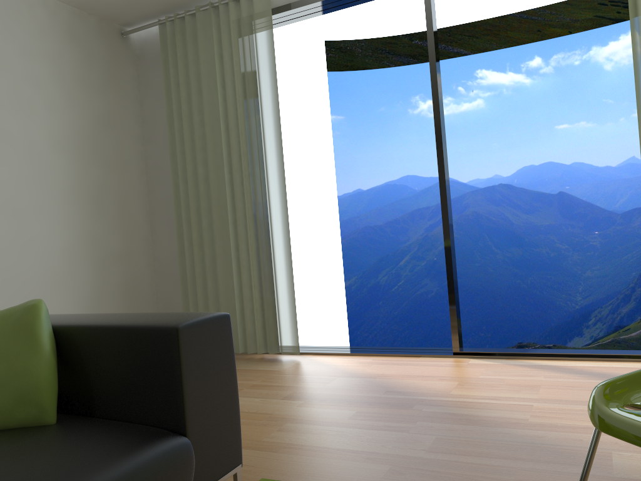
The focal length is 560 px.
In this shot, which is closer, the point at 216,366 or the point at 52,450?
the point at 52,450

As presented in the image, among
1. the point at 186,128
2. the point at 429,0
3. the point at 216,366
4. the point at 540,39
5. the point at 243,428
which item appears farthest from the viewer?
the point at 540,39

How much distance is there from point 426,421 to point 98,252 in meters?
2.77

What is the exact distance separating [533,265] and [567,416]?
23.8 ft

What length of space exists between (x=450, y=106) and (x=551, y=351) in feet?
22.6

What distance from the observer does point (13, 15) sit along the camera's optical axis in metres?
3.59

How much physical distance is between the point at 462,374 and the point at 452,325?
19.3 inches

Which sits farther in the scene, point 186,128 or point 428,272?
point 428,272

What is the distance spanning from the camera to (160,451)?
4.47ft

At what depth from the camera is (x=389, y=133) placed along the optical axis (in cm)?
969

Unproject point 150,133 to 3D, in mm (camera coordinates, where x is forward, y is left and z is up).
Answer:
(4524, 1385, 875)

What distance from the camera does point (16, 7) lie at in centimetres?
362

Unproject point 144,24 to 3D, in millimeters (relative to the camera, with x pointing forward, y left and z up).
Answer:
(4441, 1410, 1725)

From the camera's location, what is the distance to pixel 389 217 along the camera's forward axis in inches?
382

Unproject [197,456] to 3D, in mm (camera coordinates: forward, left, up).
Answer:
(1510, 335, -588)

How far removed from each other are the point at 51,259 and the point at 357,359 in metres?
2.15

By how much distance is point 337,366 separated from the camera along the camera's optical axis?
3526mm

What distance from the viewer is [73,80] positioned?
3.98 meters

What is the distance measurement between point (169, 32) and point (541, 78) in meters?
6.74

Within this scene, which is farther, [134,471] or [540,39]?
[540,39]

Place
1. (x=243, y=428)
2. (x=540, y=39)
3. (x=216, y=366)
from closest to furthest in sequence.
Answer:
(x=216, y=366) < (x=243, y=428) < (x=540, y=39)

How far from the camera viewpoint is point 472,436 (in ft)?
7.08

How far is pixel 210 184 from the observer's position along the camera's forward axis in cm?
410
